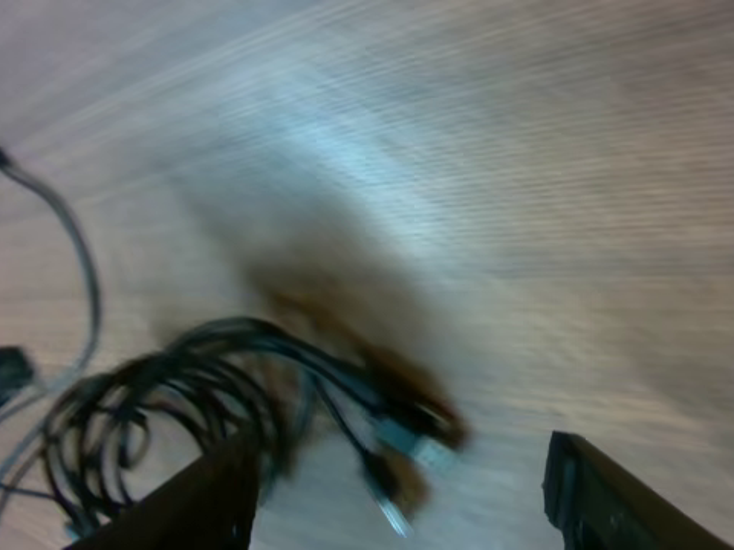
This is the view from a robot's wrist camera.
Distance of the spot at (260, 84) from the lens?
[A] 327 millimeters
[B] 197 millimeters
B
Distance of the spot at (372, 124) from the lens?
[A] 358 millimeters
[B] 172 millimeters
B
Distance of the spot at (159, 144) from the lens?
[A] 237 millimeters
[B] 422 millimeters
A
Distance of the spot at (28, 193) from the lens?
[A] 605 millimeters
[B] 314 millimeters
B
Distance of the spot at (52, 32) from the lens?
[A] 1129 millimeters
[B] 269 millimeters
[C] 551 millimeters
B
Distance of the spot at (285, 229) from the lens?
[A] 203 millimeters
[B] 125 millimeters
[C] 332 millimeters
A
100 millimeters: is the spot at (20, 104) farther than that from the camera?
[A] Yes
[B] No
A
